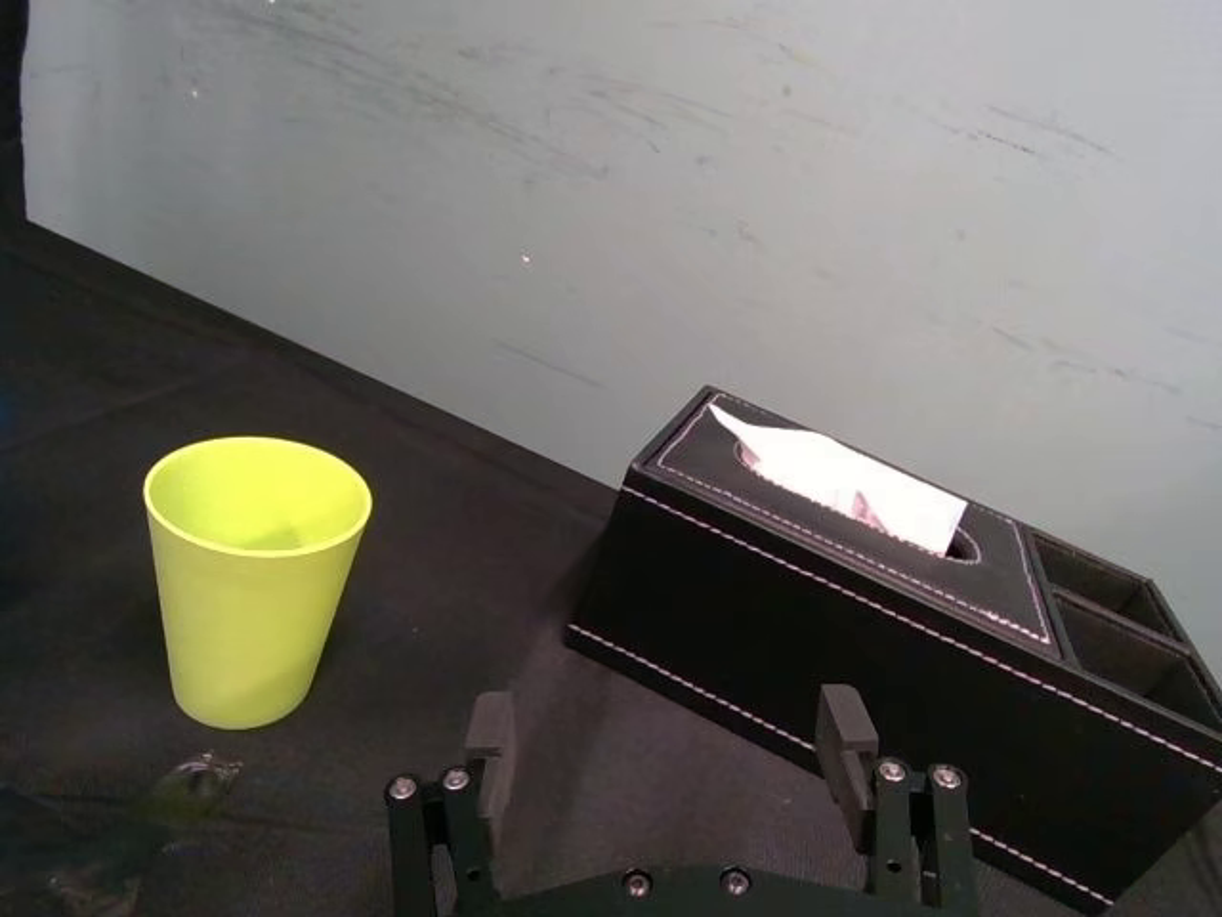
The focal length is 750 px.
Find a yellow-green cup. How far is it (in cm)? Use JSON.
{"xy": [260, 572], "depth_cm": 20.7}
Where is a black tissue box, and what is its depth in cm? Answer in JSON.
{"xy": [858, 631], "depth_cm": 28.5}
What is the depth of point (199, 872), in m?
0.208
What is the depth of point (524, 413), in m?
0.774
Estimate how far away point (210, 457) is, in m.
0.240
